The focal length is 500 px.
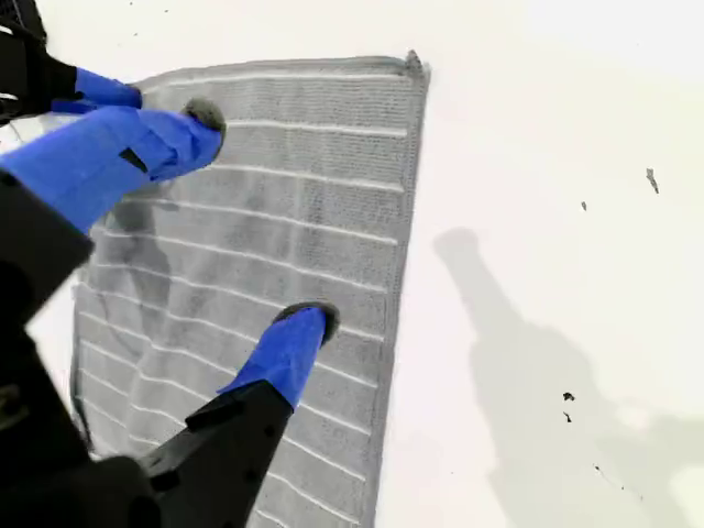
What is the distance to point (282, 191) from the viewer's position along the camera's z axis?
0.870 feet

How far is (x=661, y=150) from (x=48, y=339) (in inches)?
18.92

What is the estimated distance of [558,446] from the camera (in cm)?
19.7

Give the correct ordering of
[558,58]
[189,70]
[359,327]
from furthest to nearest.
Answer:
[189,70] → [359,327] → [558,58]

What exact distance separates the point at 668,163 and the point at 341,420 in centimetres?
18.3

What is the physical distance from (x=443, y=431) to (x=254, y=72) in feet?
0.679

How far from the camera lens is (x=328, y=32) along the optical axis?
0.237m

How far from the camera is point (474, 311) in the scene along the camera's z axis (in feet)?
0.694

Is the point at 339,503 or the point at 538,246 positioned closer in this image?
the point at 538,246

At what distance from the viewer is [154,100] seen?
1.081 ft

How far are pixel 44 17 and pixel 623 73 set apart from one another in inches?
17.35

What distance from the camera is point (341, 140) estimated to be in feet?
0.781

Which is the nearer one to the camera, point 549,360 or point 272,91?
point 549,360

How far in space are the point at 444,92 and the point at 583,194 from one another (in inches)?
2.72

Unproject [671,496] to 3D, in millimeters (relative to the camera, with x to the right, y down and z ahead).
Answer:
(112, 83, 176)

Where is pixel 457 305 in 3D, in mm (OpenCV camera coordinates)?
(44, 18, 216)

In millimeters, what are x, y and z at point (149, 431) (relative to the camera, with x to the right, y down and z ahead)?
(-149, 120, 357)

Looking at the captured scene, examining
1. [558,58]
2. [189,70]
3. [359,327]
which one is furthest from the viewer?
[189,70]

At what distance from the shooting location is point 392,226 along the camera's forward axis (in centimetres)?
22.8

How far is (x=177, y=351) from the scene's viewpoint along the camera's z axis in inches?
13.10

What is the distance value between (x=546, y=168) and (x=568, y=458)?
0.369 ft

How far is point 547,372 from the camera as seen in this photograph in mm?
197

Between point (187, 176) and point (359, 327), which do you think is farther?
point (187, 176)
